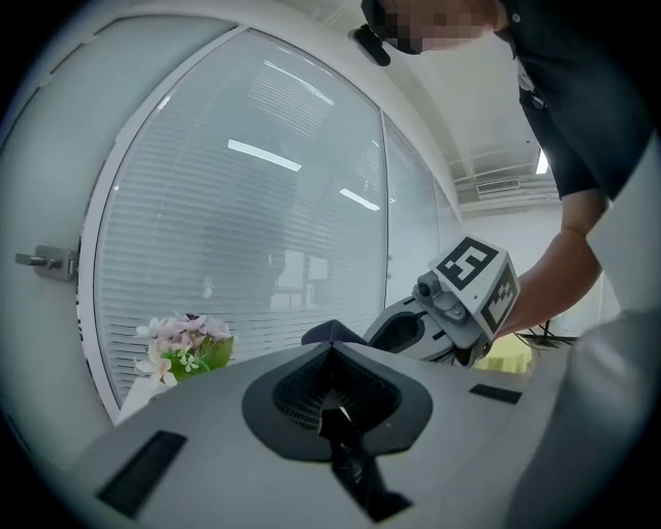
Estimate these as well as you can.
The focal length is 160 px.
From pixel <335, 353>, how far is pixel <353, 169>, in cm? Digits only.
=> 79.3
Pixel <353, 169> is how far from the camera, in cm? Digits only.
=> 68.1
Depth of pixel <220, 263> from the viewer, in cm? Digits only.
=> 36.6
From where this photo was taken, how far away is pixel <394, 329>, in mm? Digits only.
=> 189
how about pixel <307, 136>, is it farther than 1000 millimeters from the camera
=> no
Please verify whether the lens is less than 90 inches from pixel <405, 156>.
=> yes
